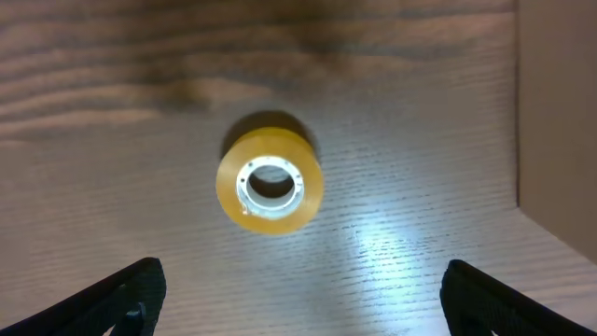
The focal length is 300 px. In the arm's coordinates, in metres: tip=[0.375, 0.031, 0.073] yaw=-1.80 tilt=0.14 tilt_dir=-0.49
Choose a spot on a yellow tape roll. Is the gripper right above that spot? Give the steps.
Yellow tape roll: pixel (269, 183)
Where the gripper would land: (294, 193)
Gap right in the image ≈ -0.014 m
Gap up in the image ≈ -0.001 m
Image right, in the arm's axes = (cos(yaw), sin(yaw)) = (cos(-1.80), sin(-1.80)) = (-0.227, -0.974)
Image up, in the arm's axes = (-sin(yaw), cos(yaw)) = (0.974, -0.227)
Move = gap right · image right + gap up · image up = -0.014 · (-0.227, -0.974) + (-0.001) · (0.974, -0.227) = (0.002, 0.014) m
Goal = tip + move = (0.375, 0.031) + (0.002, 0.014) = (0.377, 0.045) m
Distance to move = √(0.002² + 0.014²) = 0.014 m
Lined up (within 0.02 m)? 0.014 < 0.02, so yes
